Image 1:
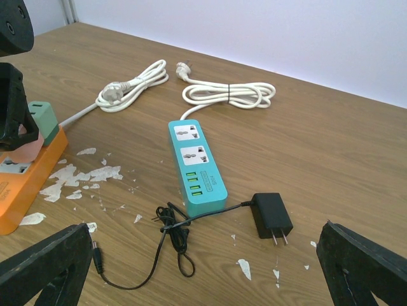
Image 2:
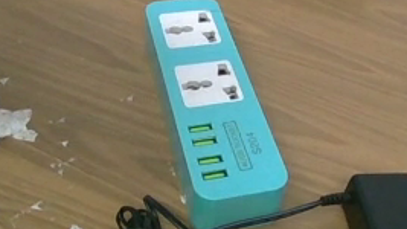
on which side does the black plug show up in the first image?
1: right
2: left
1

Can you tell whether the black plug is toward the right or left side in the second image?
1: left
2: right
2

